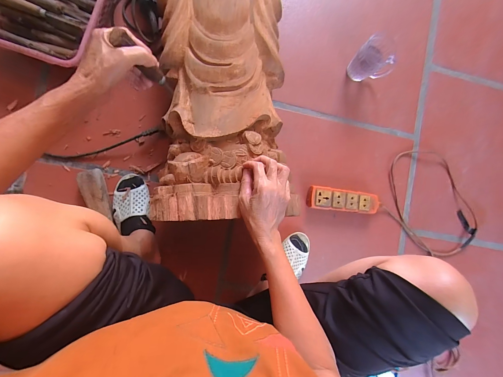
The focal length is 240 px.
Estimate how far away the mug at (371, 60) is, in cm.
66.3
